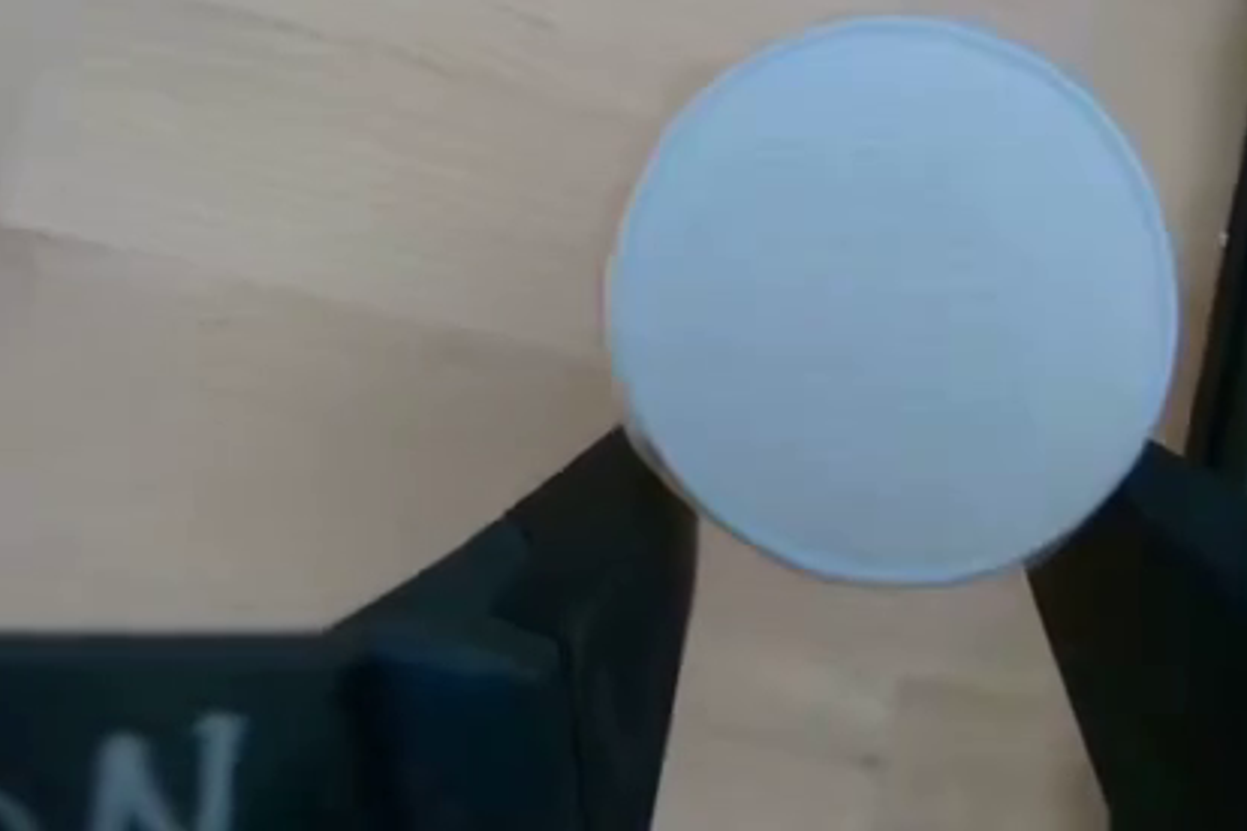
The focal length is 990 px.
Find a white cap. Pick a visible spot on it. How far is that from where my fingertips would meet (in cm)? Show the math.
Where the fingertips would meet: pixel (841, 462), depth ≈ 10.9 cm
White cap: pixel (893, 281), depth ≈ 7.5 cm
Forward = object depth - fingertip depth = 7.5 - 10.9 = -3.4 cm
Right of the fingertips ≈ 0.1 cm
Down from the fingertips ≈ -2.0 cm
Distance = √(forward² + right² + down²) = √((-3.4)² + 0.1² + (-2.0)²) = 3.9 cm
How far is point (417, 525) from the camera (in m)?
0.18
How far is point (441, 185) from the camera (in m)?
0.18
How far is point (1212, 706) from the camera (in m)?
0.07
